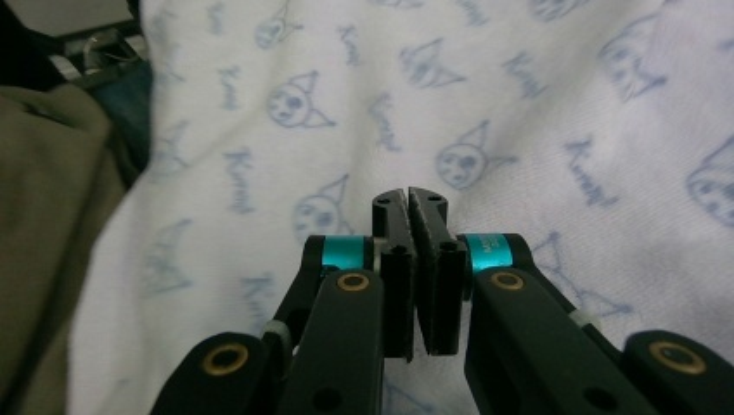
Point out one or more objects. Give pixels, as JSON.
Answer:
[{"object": "cloth", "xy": [483, 104]}]

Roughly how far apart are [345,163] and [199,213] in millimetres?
56

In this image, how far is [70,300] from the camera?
0.20m

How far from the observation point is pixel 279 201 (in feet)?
0.45

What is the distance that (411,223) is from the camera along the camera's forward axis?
10.1cm

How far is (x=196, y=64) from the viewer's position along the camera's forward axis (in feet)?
0.56

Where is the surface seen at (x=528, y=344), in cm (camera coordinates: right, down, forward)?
(2.4, 2.0, 5.5)

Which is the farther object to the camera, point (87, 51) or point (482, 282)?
point (87, 51)

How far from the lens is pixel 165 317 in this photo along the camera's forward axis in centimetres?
12.3

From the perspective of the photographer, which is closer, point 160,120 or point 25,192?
point 160,120

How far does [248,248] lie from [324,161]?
0.04 m

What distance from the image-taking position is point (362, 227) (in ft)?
0.39

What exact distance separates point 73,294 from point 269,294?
0.16m

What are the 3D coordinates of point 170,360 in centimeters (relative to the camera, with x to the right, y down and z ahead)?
(-5.1, 4.0, 9.7)

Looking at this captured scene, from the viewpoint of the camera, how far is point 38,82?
1.186 ft

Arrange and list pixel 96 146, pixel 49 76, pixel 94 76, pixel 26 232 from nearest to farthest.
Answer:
1. pixel 26 232
2. pixel 96 146
3. pixel 49 76
4. pixel 94 76

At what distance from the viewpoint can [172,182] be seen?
0.470ft

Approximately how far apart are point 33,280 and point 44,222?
31 mm
